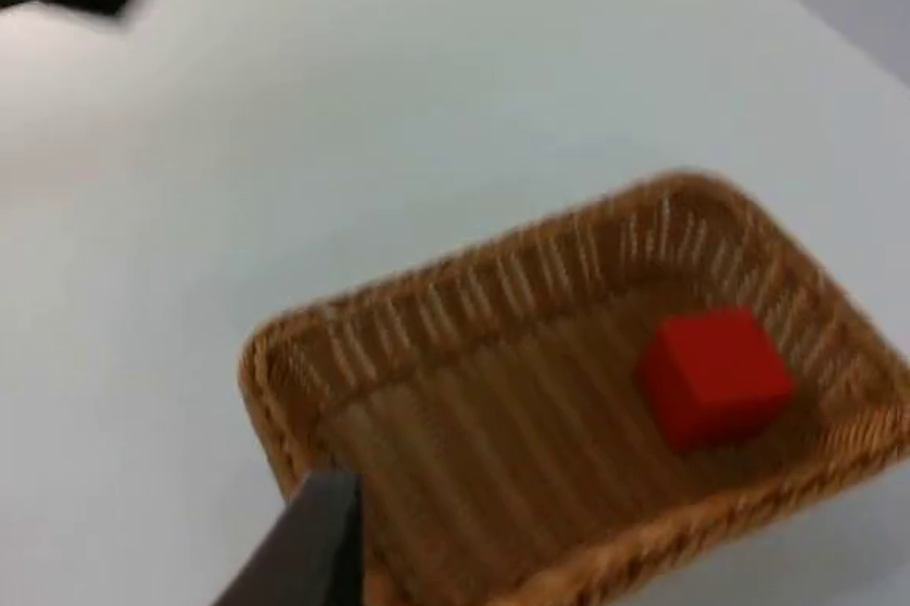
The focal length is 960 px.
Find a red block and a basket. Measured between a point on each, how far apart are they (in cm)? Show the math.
Red block: pixel (714, 377), depth ~ 45.6 cm
Basket: pixel (469, 382), depth ~ 51.3 cm
Difference in the image plane ~ 11.1 cm
Depth difference = 51.3 - 45.6 = 5.7 cm
Total distance = sqrt(difference in the image plane**2 + depth difference**2) = sqrt(11.1**2 + 5.7**2) = 12.5 cm
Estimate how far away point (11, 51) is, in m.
0.692
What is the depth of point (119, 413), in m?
0.516
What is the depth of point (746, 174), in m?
0.632
